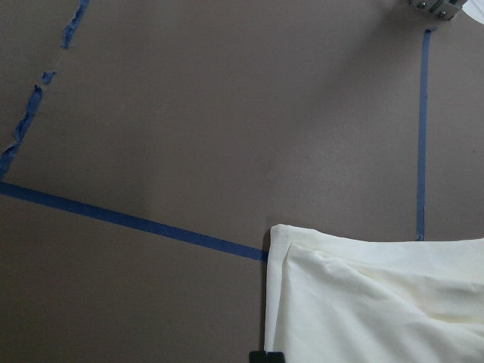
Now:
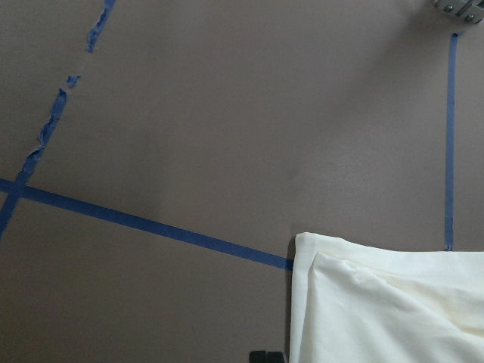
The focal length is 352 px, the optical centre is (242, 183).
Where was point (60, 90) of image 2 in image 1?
[36, 86]
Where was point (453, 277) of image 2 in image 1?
[422, 265]
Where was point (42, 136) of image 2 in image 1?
[18, 132]
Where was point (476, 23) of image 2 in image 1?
[449, 20]
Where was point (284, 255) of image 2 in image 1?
[259, 247]
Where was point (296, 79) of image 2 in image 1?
[271, 74]
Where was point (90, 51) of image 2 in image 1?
[65, 47]
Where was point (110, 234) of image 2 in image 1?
[87, 229]
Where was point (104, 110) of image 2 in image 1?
[80, 106]
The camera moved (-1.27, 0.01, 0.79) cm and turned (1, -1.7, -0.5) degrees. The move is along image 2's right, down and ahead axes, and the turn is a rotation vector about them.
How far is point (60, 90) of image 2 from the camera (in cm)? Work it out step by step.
Match in image 1: (36, 86)
Lens distortion: small
Without the rotation = (36, 86) rotated by (-1, 1.7, 0.5) degrees = (51, 92)
Shift in x = 51 - 60 = -9 px, too small to triangulate
Depth ~ 31.5 cm
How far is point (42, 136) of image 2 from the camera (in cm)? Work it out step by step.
Match in image 1: (18, 132)
Lens distortion: small
Without the rotation = (18, 132) rotated by (-1, 1.7, 0.5) degrees = (33, 137)
Shift in x = 33 - 42 = -9 px, too small to triangulate
Depth ~ 29.9 cm
